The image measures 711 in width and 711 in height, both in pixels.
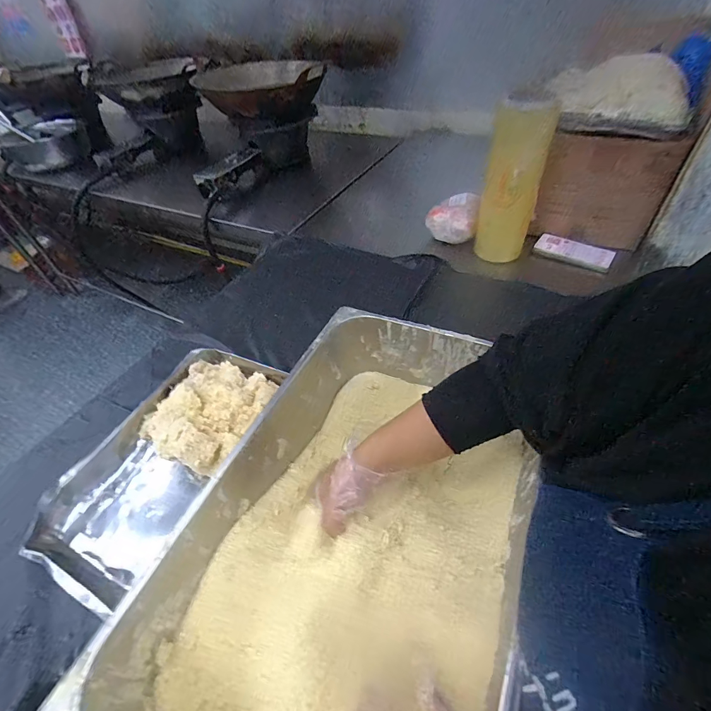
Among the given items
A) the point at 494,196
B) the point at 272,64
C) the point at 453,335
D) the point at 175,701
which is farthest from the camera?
the point at 272,64

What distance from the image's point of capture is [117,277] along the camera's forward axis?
1891 millimetres

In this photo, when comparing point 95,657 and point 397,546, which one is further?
point 397,546

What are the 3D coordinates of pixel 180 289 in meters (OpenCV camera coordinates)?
(-0.939, -0.355, 1.995)

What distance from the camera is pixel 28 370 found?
182.0 cm

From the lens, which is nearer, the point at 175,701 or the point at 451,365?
the point at 175,701

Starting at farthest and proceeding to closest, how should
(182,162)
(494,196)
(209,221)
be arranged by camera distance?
(182,162) → (209,221) → (494,196)

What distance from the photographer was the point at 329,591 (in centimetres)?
37.2

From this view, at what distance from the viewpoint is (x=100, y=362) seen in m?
1.843

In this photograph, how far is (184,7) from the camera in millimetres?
1268

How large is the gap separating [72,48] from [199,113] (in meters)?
1.278

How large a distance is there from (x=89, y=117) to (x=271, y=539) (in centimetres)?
207.4

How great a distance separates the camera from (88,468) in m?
0.546

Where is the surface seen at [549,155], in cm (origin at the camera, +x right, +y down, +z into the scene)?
(40.7, -41.9, 77.8)

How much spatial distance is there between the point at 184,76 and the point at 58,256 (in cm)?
132.6

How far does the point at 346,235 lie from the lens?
1469 millimetres

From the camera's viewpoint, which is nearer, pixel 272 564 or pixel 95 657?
pixel 95 657

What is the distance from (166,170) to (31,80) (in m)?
0.655

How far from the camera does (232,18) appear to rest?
3.854ft

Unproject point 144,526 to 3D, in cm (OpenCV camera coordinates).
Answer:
(-29.0, 23.5, 51.1)

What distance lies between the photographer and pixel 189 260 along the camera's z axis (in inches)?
77.98

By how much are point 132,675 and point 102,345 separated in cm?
193.0

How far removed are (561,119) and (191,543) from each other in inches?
36.06
